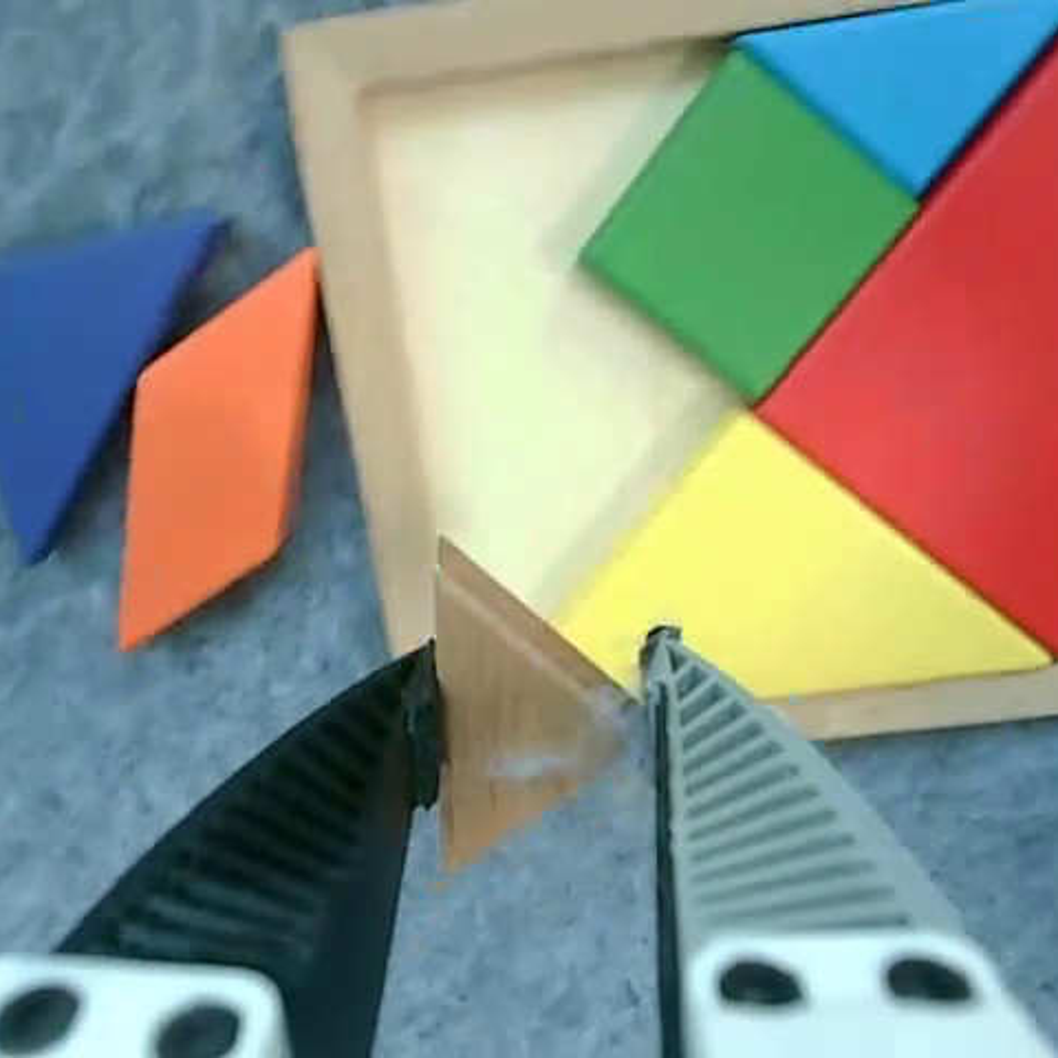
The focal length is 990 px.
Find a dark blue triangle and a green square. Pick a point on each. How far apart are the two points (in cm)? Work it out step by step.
Dark blue triangle: pixel (54, 329), depth ≈ 15.2 cm
Green square: pixel (754, 219), depth ≈ 14.2 cm
Offset across the image ≈ 10.5 cm
Depth offset = 15.2 − 14.2 = 1.0 cm
Distance = √(offset across the image² + depth offset²) = √(10.5² + 1.0²) = 10.5 cm
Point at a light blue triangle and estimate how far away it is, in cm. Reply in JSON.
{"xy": [907, 78], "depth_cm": 13.6}
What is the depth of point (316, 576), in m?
0.171
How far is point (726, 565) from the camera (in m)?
0.157
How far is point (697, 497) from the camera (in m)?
0.154
